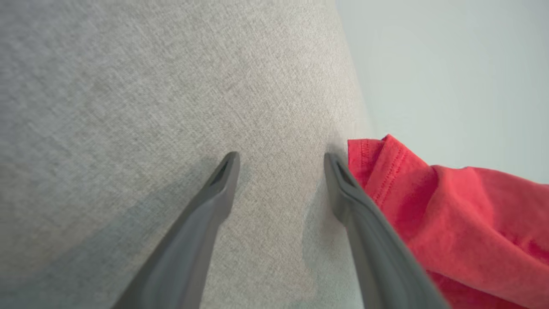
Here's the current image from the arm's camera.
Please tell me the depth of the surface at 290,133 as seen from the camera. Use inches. about 5.9 inches
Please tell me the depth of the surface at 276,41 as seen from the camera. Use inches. about 5.5 inches
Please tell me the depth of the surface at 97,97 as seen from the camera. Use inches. about 2.8 inches
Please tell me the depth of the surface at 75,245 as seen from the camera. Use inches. about 2.9 inches
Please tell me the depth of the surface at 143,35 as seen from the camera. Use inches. about 3.1 inches
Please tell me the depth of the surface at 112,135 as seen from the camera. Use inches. about 3.0 inches
